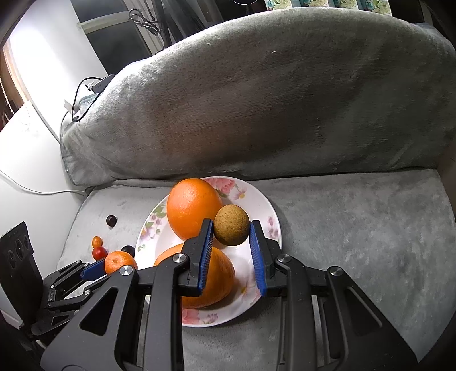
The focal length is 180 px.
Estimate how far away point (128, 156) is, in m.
0.259
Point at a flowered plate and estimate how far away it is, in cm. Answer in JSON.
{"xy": [157, 236], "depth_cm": 21.3}
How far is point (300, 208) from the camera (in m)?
0.188
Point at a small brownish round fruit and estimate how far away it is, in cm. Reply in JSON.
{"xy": [231, 223], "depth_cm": 11.2}
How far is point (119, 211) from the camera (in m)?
0.311
